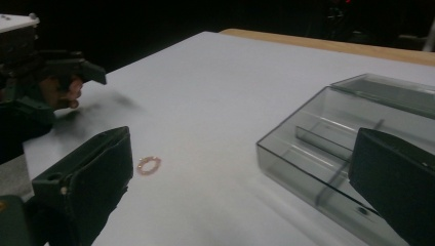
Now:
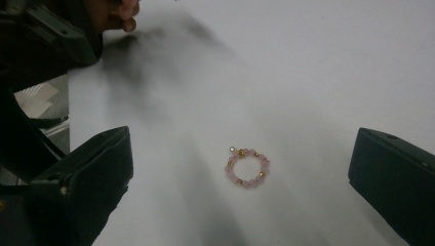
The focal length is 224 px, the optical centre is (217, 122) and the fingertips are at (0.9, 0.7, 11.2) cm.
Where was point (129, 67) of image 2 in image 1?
[76, 129]
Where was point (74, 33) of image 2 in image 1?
[45, 106]
